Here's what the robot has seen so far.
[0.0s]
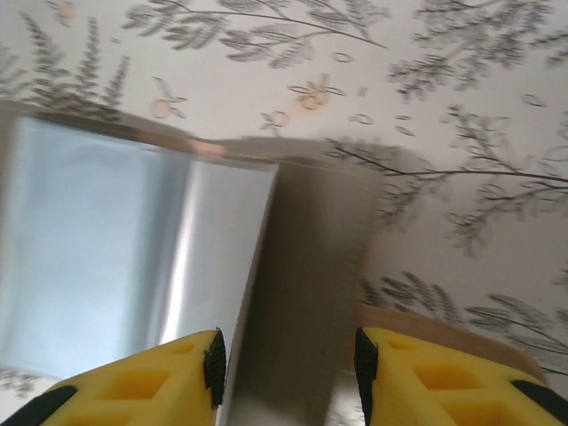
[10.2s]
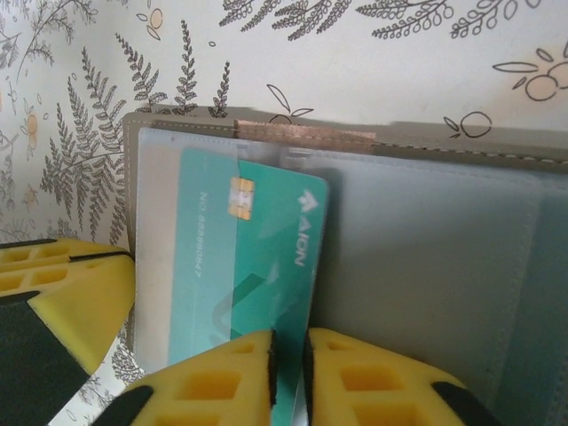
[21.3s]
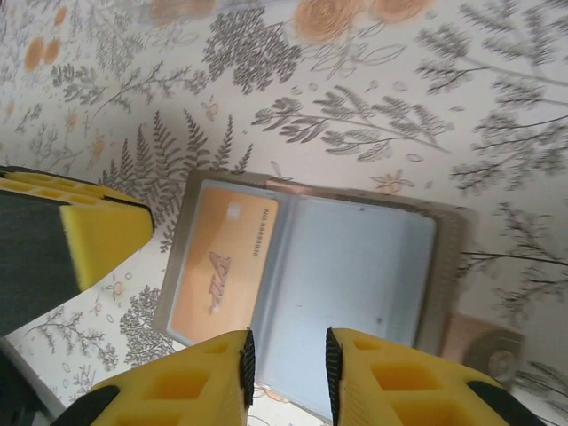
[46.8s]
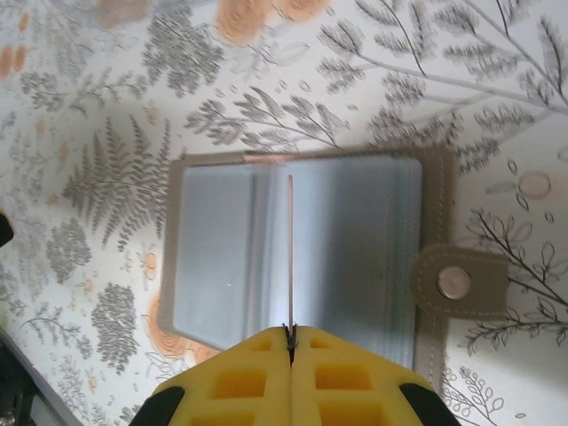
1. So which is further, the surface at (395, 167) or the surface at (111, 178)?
surface at (111, 178)
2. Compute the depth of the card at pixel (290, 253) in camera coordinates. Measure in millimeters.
163
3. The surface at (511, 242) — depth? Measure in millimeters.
121
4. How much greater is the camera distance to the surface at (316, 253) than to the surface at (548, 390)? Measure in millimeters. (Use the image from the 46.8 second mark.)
44
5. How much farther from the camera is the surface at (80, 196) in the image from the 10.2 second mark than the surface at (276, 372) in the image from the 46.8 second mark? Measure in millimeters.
110
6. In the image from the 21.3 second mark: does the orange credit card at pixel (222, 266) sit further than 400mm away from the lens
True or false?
false
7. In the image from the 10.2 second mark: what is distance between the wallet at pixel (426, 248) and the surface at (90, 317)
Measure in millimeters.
112
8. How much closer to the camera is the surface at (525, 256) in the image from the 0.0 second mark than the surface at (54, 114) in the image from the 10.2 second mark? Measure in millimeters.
82
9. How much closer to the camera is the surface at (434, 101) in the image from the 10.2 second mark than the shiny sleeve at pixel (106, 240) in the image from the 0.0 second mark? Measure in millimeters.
53
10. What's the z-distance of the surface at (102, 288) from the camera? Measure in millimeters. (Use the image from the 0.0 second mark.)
132
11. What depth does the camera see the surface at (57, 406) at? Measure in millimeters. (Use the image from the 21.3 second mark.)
263
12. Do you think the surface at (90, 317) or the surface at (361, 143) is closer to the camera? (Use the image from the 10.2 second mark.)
surface at (361, 143)
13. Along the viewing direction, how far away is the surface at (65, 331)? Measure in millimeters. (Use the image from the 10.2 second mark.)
111
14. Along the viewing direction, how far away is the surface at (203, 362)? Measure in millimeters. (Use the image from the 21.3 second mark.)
71
